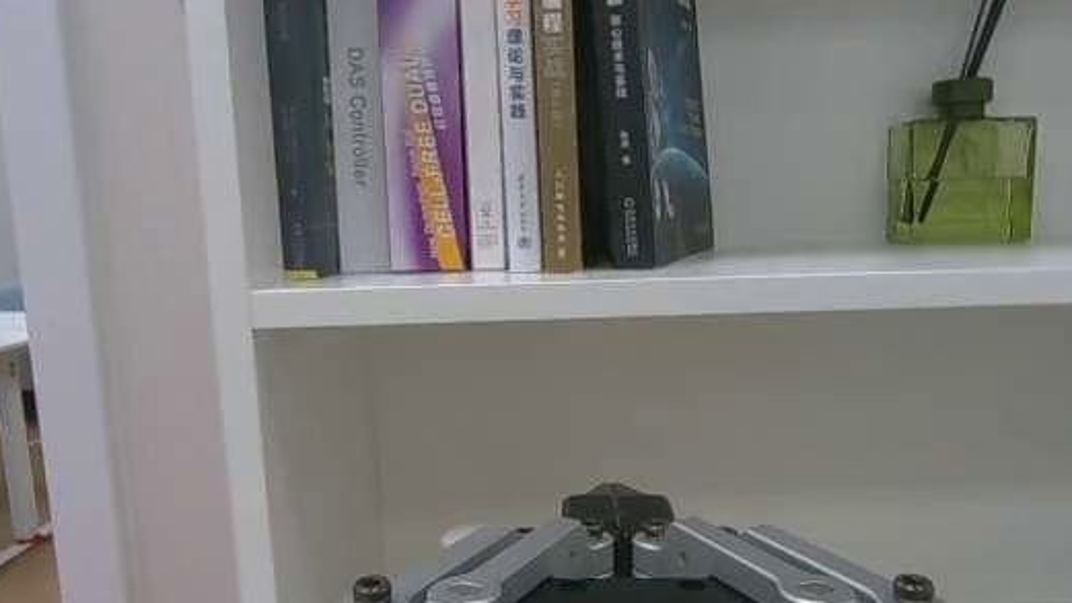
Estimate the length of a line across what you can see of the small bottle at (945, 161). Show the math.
Real size ≈ 10.0 cm
Edges: (889, 161), (1033, 161)
Size in the image = 1033 - 889 = 144 px
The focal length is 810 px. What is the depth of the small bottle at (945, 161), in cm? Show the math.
Distance = focal length × real size / size in the image = 810 × 10.0 / 144 = 56.2 cm
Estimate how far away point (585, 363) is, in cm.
63.6
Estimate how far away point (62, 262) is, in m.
0.614
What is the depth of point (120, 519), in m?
0.644
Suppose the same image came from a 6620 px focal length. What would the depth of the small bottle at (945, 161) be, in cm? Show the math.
Distance = focal length × real size / size in the image = 6620 × 10.0 / 144 = 459.7 cm
